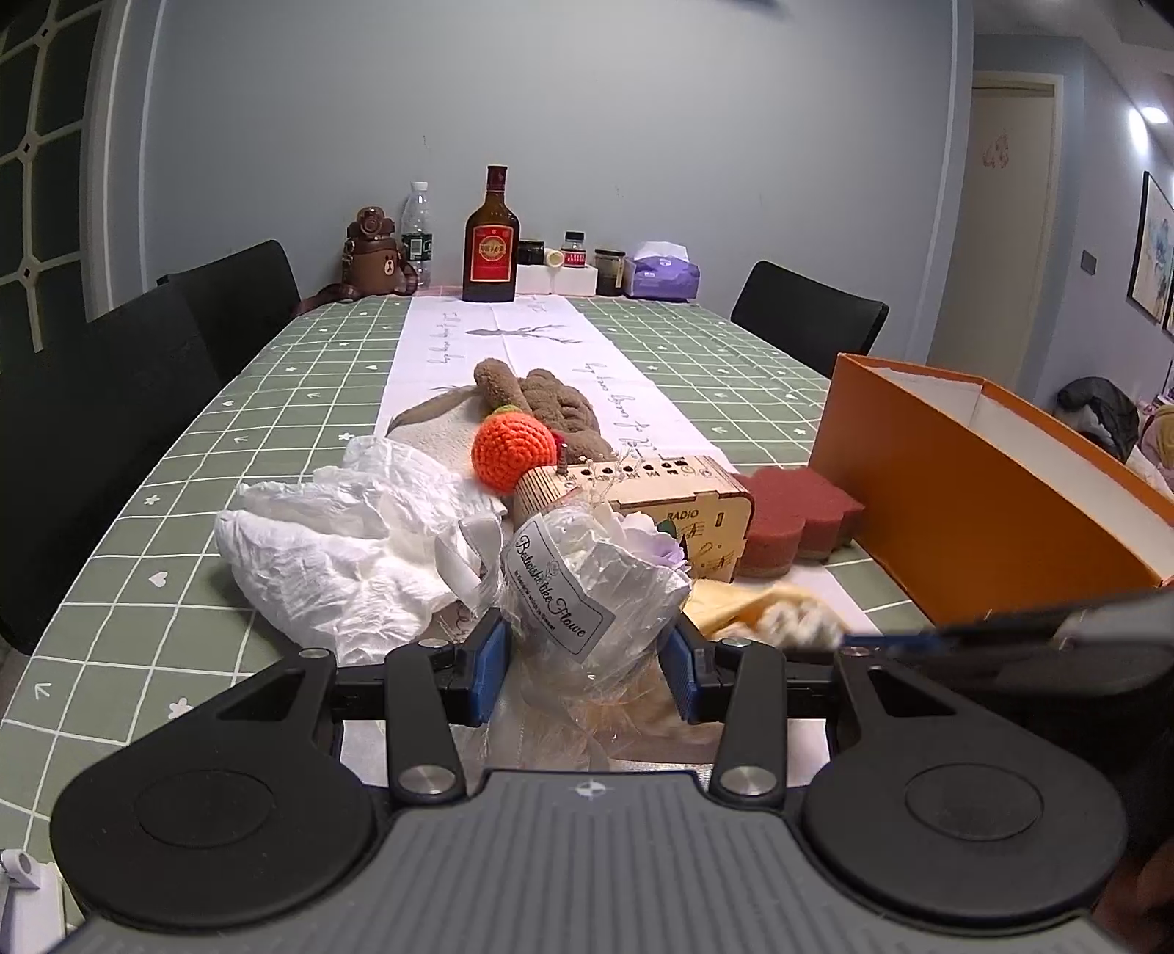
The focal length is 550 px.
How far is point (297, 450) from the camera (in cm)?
39.5
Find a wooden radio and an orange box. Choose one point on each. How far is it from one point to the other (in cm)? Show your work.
Wooden radio: pixel (695, 501), depth ≈ 25.2 cm
Orange box: pixel (992, 508), depth ≈ 24.7 cm
Difference in the image plane ≈ 17.8 cm
Depth difference = 25.2 − 24.7 = 0.5 cm
Total distance = √(difference in the image plane² + depth difference²) = √(17.8² + 0.5²) = 17.8 cm
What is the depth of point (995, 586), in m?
0.244
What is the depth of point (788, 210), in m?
1.138
